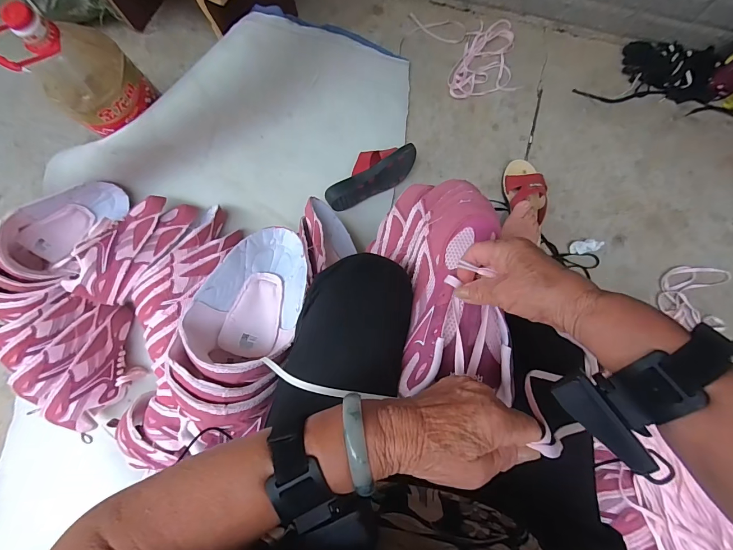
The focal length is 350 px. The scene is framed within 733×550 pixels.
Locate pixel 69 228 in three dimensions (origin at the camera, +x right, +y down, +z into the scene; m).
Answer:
(-0.633, -0.100, 0.746)

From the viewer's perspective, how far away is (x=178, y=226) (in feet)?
2.48

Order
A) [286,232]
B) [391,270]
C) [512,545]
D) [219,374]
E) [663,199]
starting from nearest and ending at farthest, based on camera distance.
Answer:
[512,545] < [391,270] < [219,374] < [286,232] < [663,199]

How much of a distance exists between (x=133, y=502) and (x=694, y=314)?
1006 millimetres

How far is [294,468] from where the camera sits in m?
0.22

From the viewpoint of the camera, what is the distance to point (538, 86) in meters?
0.85

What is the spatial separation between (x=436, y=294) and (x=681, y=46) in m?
0.96

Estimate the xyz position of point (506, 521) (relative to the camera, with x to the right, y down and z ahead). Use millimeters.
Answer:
(121, 212, 301)

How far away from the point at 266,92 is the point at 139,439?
0.74m

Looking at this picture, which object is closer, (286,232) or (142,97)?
(286,232)

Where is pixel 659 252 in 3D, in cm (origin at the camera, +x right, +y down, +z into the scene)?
(66.2, -5.0, 78.8)

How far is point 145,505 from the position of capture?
216 millimetres

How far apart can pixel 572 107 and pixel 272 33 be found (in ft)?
2.31

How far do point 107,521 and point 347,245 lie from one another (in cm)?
60.1

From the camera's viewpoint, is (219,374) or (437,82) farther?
(437,82)

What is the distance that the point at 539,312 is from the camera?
0.27m

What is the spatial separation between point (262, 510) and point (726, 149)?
1161 mm

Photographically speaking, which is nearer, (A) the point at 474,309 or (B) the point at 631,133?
(A) the point at 474,309

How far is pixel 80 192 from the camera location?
0.74m

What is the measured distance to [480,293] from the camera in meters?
0.31

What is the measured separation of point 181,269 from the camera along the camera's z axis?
2.275 feet

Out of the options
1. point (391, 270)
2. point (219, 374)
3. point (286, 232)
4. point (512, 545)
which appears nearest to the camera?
point (512, 545)

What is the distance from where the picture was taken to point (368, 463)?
226mm
